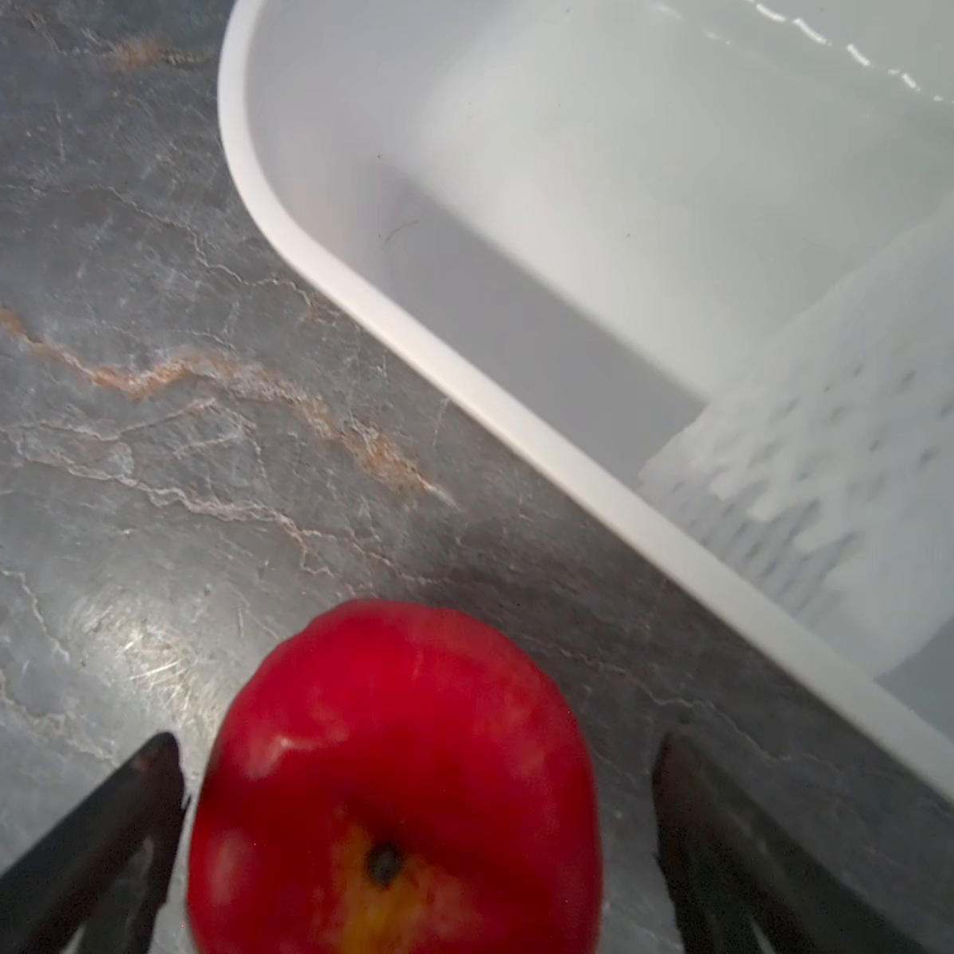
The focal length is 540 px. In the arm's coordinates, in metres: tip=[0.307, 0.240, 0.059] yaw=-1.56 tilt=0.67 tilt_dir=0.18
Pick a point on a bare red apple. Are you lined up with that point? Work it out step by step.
Bare red apple: pixel (389, 785)
Where the gripper would land, going straight down: (414, 768)
Offset right in the picture ≈ -0.002 m
Offset up in the picture ≈ 0.003 m
Picture right, in the arm's axes = (cos(yaw), sin(yaw)) = (cos(-1.56), sin(-1.56)) = (0.011, -1.000)
Picture up, in the arm's axes = (-sin(yaw), cos(yaw)) = (1.000, 0.011)
Move = offset right · picture right + offset up · picture up = -0.002 · (0.011, -1.000) + 0.003 · (1.000, 0.011) = (0.003, 0.002) m
Goal = tip + move = (0.307, 0.240) + (0.003, 0.002) = (0.310, 0.242) m
Distance to move = √(0.003² + 0.002²) = 0.004 m
Lined up (within 0.02 m)? 0.004 < 0.02, so yes
